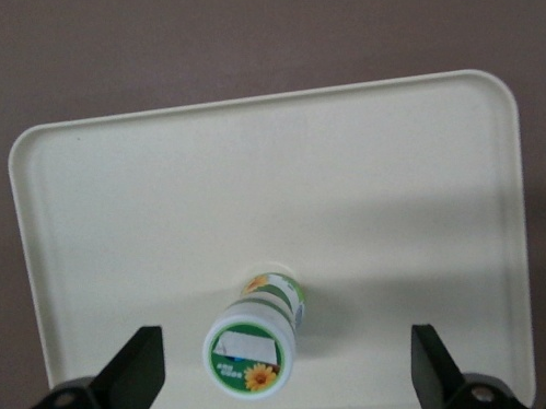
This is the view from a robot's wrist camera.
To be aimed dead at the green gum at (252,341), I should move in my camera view down.
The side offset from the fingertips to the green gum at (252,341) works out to 2.8 cm to the left.
